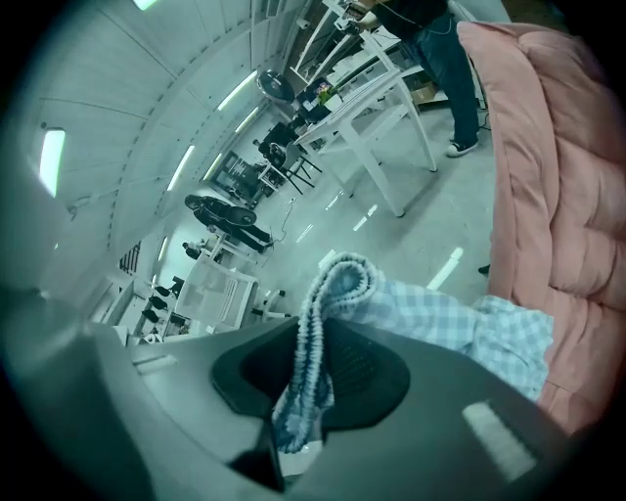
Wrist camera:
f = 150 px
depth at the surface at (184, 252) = 148.5 inches.
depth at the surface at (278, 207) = 133.0 inches.
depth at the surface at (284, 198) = 136.2 inches.
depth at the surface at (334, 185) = 78.5 inches.
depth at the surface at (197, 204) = 72.5 inches.
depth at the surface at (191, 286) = 31.7 inches.
